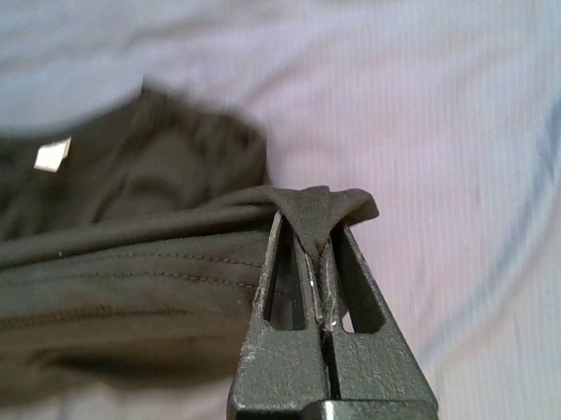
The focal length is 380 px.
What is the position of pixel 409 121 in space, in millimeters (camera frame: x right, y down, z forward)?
(117, -81, 344)

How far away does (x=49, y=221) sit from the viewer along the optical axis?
13.83 inches

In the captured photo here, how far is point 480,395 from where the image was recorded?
346 mm

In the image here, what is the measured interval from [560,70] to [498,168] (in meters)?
0.10

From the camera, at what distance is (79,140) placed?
0.35 meters

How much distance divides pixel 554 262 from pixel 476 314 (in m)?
0.08

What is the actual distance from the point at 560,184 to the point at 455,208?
0.294ft

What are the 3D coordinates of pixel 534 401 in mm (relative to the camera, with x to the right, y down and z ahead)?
(230, 174, 339)

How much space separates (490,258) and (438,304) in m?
0.06

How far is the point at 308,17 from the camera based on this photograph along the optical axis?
0.35 metres

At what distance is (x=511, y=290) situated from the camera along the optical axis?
33.5 cm

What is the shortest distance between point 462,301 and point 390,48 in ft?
0.79

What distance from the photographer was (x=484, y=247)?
33.7cm

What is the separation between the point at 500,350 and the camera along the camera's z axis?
0.34 m

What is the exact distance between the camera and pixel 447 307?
1.132 feet

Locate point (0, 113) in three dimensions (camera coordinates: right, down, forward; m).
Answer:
(-0.302, -0.104, 0.398)

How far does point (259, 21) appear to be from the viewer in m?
0.35
